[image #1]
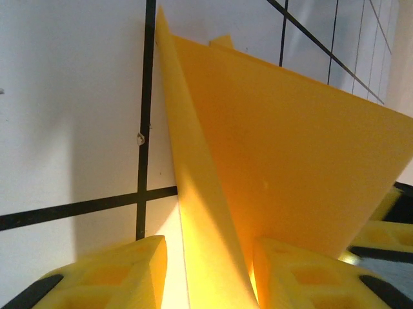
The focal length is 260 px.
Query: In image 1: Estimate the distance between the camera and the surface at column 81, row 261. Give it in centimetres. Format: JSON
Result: {"result_cm": 7.1}
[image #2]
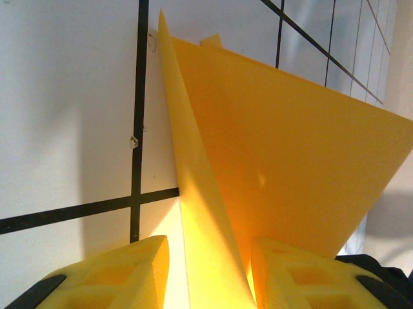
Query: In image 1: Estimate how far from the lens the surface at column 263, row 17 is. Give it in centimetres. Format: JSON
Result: {"result_cm": 13.8}
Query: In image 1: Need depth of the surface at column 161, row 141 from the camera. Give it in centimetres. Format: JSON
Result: {"result_cm": 9.6}
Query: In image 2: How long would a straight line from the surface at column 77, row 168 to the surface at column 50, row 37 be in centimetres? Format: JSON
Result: {"result_cm": 3.6}
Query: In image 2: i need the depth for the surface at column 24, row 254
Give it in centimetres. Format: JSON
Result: {"result_cm": 6.7}
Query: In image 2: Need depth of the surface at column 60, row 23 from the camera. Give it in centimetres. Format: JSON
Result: {"result_cm": 6.7}
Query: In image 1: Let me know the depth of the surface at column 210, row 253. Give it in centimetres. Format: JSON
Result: {"result_cm": 10.0}
